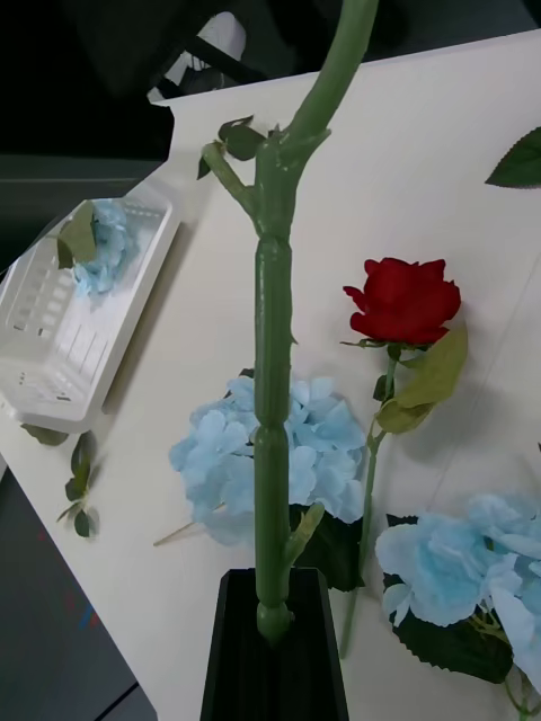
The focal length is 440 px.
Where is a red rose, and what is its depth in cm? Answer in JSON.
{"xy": [397, 301], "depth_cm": 31.8}
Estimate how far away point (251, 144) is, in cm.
56.9
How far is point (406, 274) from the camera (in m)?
0.316
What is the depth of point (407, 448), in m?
0.353
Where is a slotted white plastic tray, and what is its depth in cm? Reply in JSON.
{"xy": [55, 356], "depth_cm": 77.4}
